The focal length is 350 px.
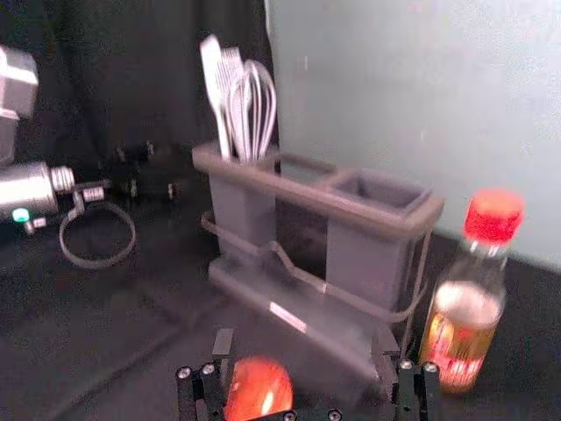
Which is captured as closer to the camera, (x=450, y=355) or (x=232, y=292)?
(x=450, y=355)

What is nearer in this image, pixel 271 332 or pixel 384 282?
pixel 384 282

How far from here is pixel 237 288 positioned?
15.33 inches

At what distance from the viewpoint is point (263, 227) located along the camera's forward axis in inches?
14.44

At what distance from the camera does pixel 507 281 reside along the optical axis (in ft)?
1.31

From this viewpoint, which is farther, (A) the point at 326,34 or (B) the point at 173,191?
(A) the point at 326,34

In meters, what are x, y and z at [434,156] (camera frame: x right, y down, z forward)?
(0.338, -0.120, 0.751)

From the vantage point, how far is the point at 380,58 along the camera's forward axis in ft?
2.44

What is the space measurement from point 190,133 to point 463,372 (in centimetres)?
84.0

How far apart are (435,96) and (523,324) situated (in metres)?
0.51

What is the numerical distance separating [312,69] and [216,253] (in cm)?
59.8

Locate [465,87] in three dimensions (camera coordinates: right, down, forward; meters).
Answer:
(0.359, -0.239, 0.660)

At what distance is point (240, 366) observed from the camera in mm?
282

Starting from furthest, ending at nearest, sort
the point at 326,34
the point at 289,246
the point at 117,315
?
1. the point at 326,34
2. the point at 289,246
3. the point at 117,315

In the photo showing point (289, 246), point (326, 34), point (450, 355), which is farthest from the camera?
point (326, 34)

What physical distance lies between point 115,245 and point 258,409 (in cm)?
33.8

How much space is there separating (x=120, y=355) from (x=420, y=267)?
11.41 inches

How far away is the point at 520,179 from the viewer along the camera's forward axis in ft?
2.17

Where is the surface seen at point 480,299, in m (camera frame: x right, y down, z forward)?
(0.139, 0.061, 0.237)

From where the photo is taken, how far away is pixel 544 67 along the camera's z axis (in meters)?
0.57

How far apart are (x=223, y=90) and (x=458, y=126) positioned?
1.845 ft

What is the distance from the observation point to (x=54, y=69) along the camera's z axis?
689 mm

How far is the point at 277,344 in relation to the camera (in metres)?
0.34
